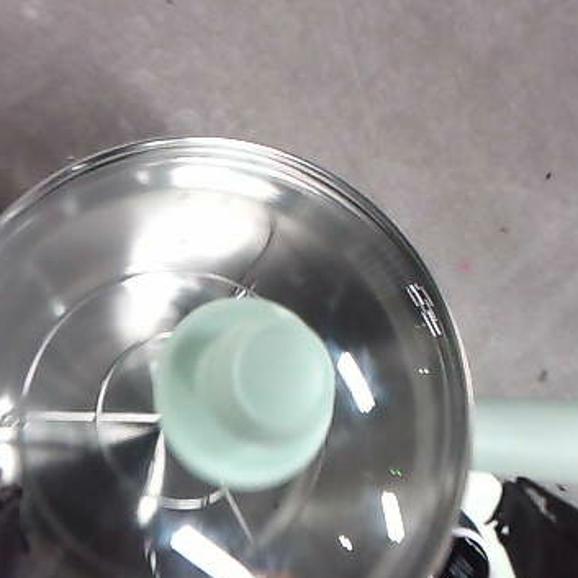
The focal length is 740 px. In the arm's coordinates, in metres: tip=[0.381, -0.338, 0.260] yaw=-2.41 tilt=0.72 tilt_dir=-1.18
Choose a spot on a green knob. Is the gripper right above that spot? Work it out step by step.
Green knob: at (243, 390)
Where the gripper would land: (179, 530)
Error right in the image ≈ 0.003 m
Error up in the image ≈ 0.028 m
Image right, in the arm's axes = (cos(yaw), sin(yaw)) = (cos(-2.41), sin(-2.41)) = (-0.744, -0.668)
Image up, in the arm's axes = (-sin(yaw), cos(yaw)) = (0.668, -0.744)
Move = error right × image right + error up × image up = 0.003 × (-0.744, -0.668) + 0.028 × (0.668, -0.744) = (0.016, -0.023) m
New position = tip + move = (0.381, -0.338) + (0.016, -0.023) = (0.397, -0.361) m
Length of the move = √(0.016² + (-0.023)²) = 0.028 m
Lined up (within 0.02 m)? 0.028 ≥ 0.02, so no
